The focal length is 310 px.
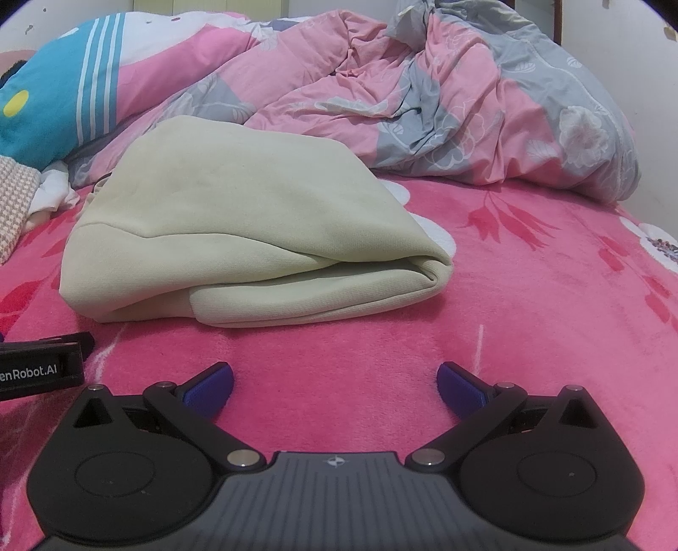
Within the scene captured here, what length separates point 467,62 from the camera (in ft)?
1.181

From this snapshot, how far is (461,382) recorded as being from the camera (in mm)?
102

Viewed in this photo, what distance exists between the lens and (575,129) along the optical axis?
32.3 cm

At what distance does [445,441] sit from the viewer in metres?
0.061

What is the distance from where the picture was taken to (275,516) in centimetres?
4.0

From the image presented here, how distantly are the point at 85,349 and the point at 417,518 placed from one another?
17.3cm

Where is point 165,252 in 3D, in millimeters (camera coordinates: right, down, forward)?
(-93, -21, 152)

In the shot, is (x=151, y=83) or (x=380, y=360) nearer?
(x=380, y=360)

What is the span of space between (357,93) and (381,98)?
45 millimetres

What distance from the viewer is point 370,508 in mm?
43

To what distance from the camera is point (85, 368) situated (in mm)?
123

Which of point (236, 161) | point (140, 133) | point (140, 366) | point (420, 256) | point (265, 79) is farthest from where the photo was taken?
point (265, 79)

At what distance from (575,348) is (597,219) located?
1.143ft

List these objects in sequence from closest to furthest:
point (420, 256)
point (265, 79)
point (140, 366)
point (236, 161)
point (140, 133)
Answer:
point (140, 366) < point (420, 256) < point (236, 161) < point (140, 133) < point (265, 79)

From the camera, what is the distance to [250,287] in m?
0.163

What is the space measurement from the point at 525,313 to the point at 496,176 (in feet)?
0.849

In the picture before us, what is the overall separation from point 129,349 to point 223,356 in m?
0.055

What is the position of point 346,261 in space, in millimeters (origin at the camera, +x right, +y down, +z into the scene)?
(6, -17, 183)

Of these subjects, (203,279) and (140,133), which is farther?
(140,133)

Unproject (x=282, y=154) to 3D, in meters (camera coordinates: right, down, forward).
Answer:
(-0.046, -0.114, 0.244)

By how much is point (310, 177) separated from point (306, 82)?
0.369 metres

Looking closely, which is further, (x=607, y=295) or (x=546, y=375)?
(x=607, y=295)

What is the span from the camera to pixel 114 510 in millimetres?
32
